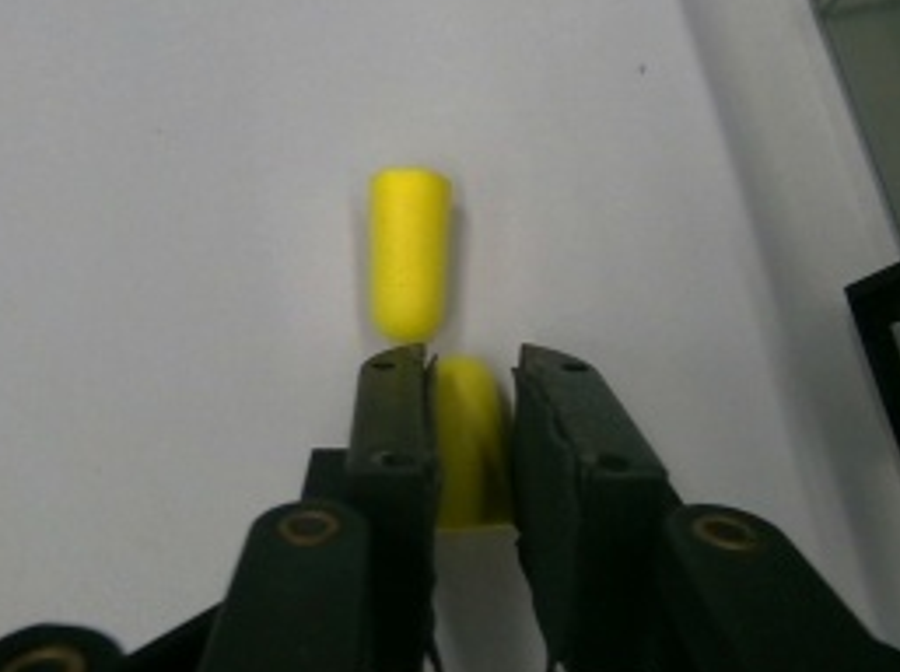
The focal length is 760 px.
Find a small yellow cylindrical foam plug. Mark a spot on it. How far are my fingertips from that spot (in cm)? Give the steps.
Where the fingertips would meet: at (454, 394), depth ~ 11.2 cm
Small yellow cylindrical foam plug: at (407, 190), depth ~ 10.9 cm
Ahead = object depth - fingertip depth = 10.9 - 11.2 = -0.3 cm
Right of the fingertips ~ -0.7 cm
Down from the fingertips ~ -2.9 cm
Straight-line distance = sqrt(ahead**2 + right**2 + down**2) = sqrt((-0.3)**2 + (-0.7)**2 + (-2.9)**2) = 3.0 cm
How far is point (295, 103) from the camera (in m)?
0.126
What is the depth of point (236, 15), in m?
0.131
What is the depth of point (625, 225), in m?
0.118
